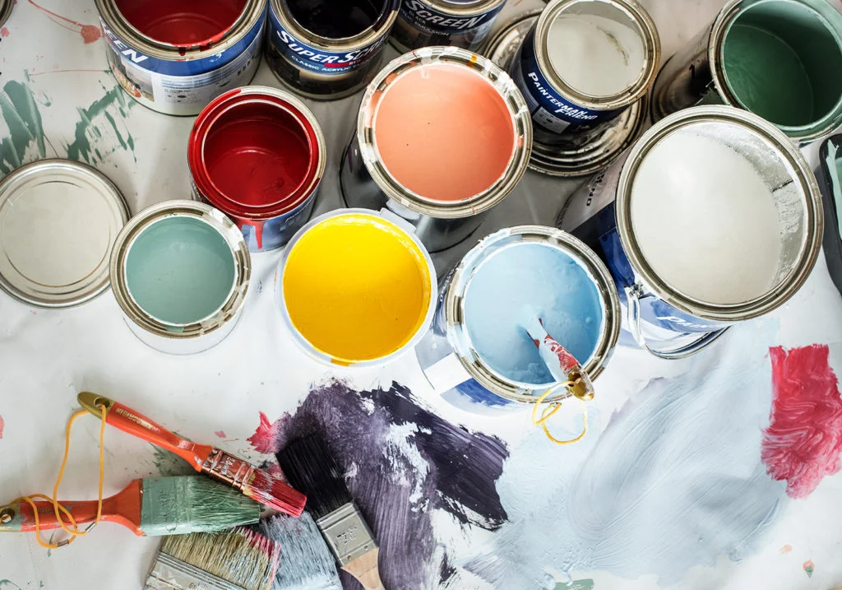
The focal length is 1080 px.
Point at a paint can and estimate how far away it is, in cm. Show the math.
Location: (700, 227)
Endpoints: (622, 298), (792, 143)
Size in the image = sqrt((792 - 622)^2 + (298 - 143)^2) = 230 px
Actual size: about 18.3 cm
Distance = focal length * actual size / size in the image = 1080 * 18.3 / 230 = 85.9 cm
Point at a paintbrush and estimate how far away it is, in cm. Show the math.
Location: (201, 457)
Endpoints: (78, 396), (303, 508)
Size in the image = sqrt((303 - 78)^2 + (508 - 396)^2) = 251 px
Actual size: about 20.1 cm
Distance = focal length * actual size / size in the image = 1080 * 20.1 / 251 = 86.5 cm
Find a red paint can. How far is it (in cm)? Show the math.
Location: (258, 162)
Endpoints: (240, 90), (279, 246)
Size in the image = sqrt((279 - 240)^2 + (246 - 90)^2) = 161 px
Actual size: about 13.4 cm
Distance = focal length * actual size / size in the image = 1080 * 13.4 / 161 = 89.9 cm
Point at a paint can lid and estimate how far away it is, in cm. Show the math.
Location: (583, 141)
Endpoints: (497, 34), (608, 164)
Size in the image = sqrt((608 - 497)^2 + (164 - 34)^2) = 171 px
Actual size: about 15.4 cm
Distance = focal length * actual size / size in the image = 1080 * 15.4 / 171 = 97.3 cm
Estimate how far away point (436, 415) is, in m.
0.939
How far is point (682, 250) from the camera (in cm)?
86.2
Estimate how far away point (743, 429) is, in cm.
98.0
